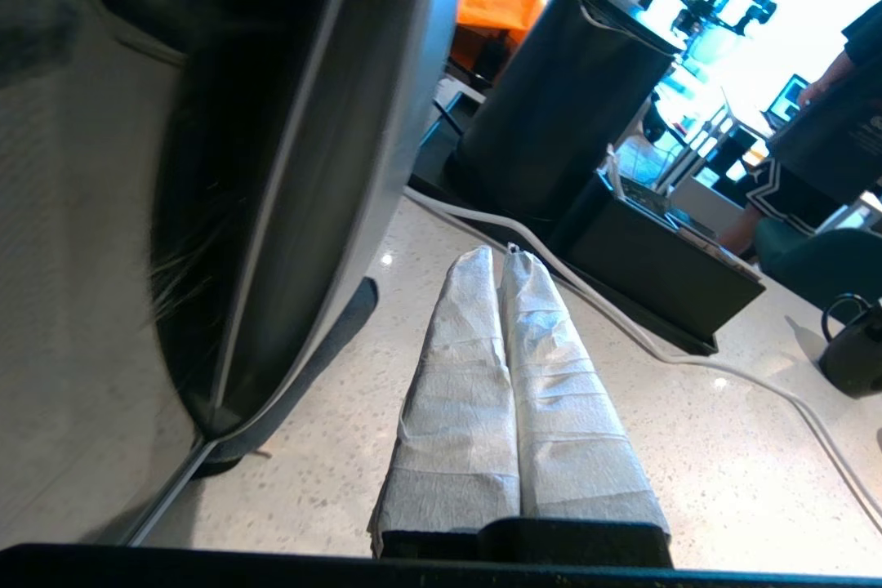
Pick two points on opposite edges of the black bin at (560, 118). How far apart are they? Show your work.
True size: about 11.4 cm
Edges: (500, 78), (606, 149)
Size in the image = sqrt((606 - 500)^2 + (149 - 78)^2) = 128 px
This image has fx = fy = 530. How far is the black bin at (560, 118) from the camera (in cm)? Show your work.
Distance = focal length * true size / size in the image = 530 * 11.4 / 128 = 47.2 cm
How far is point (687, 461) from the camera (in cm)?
41.3
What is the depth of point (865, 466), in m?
0.514
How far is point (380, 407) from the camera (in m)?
0.322
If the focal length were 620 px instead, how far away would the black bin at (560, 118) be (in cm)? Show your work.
Distance = focal length * true size / size in the image = 620 * 11.4 / 128 = 55.2 cm
